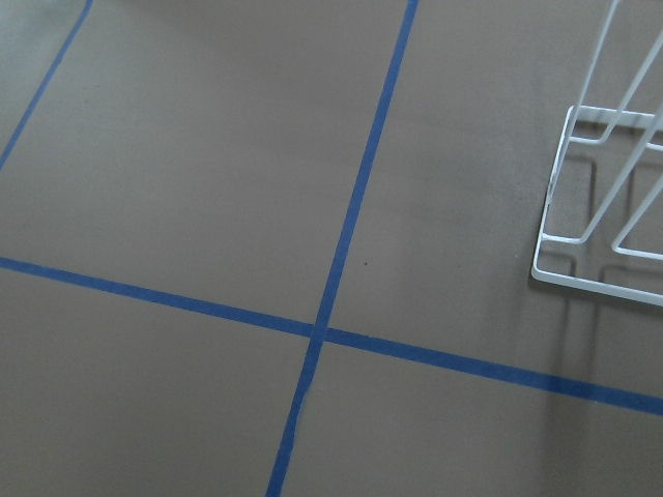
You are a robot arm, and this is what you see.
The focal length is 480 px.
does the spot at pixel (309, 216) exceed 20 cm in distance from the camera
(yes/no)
Yes.
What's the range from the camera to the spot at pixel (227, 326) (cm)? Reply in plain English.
Measured from the camera, the spot at pixel (227, 326) is 36.3 cm away.
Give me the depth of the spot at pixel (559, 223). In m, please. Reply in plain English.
The camera is separated from the spot at pixel (559, 223) by 0.324 m.
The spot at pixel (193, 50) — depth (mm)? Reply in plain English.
From the lens, the spot at pixel (193, 50) is about 497 mm away.
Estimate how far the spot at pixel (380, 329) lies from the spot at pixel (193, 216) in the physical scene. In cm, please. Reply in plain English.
The distance separating the spot at pixel (193, 216) and the spot at pixel (380, 329) is roughly 19.2 cm.
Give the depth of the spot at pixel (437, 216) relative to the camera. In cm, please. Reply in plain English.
The z-distance from the camera to the spot at pixel (437, 216) is 35.3 cm.
